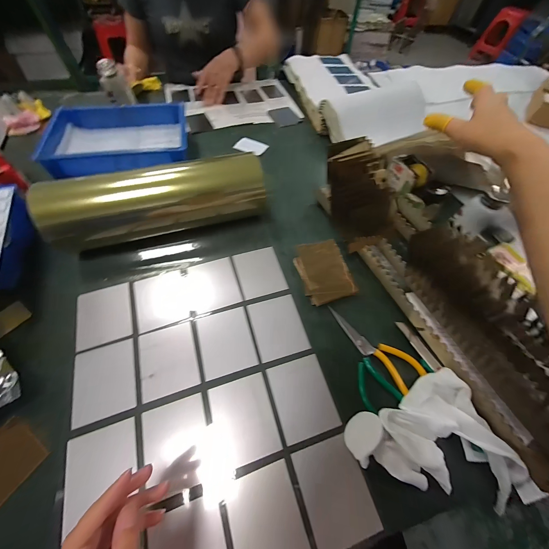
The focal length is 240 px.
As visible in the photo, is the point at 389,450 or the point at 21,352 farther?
the point at 21,352

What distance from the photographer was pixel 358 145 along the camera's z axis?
0.49 metres

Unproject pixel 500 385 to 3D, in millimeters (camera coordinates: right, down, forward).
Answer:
(320, 157, 339)

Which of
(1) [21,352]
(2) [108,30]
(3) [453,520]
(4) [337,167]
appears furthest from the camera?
(2) [108,30]

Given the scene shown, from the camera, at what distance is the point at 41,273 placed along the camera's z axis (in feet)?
1.35

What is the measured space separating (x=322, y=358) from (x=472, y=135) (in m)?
0.36

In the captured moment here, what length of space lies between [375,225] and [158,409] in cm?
52.0

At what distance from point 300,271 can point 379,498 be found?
12.94 inches

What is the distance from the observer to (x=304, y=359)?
1.229ft

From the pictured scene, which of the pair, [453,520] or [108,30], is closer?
[453,520]

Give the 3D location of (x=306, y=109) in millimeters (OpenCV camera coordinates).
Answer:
(96, -499, 721)

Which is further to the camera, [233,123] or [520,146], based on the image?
[233,123]

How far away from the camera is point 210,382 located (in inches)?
13.85

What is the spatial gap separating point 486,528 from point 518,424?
0.93 meters

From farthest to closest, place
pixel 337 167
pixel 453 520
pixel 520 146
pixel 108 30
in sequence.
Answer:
pixel 108 30, pixel 453 520, pixel 337 167, pixel 520 146

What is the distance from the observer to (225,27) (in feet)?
2.52

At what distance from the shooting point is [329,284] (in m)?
0.42

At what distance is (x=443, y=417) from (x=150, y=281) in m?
0.49

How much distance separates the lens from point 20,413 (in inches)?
12.39

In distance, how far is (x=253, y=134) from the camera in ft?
2.22

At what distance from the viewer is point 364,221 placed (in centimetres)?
52.0

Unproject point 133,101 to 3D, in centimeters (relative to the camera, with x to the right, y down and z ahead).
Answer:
(-38.3, -46.8, 64.8)

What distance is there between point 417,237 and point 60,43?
2.69 metres
